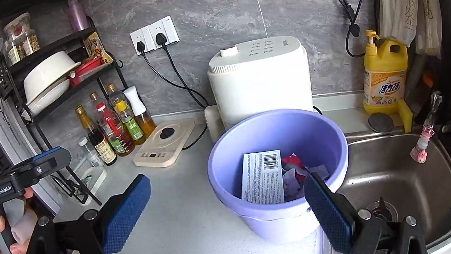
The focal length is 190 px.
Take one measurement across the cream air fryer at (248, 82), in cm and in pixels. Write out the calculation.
Physical size ≈ 18.7 cm
Opposite edges: (212, 91), (309, 69)
Apparent size = √((309 - 212)² + (91 - 69)²) = 99 px
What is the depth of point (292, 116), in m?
0.316
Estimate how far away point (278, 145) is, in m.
0.348
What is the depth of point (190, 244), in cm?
32.2
